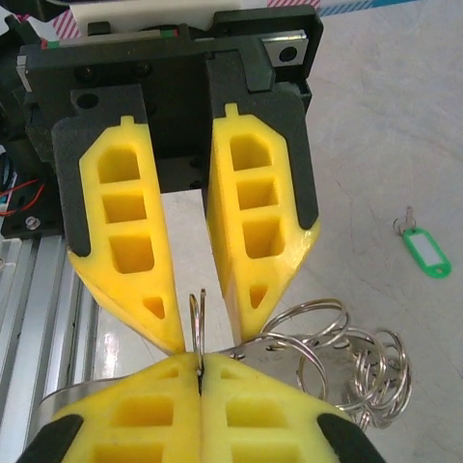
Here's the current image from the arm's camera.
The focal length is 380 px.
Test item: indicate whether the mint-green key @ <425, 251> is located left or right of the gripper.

Right

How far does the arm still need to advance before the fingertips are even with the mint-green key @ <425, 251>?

About 20.1 cm

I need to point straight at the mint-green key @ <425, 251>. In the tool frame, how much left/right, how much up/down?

18.6 cm to the right, 7.6 cm down

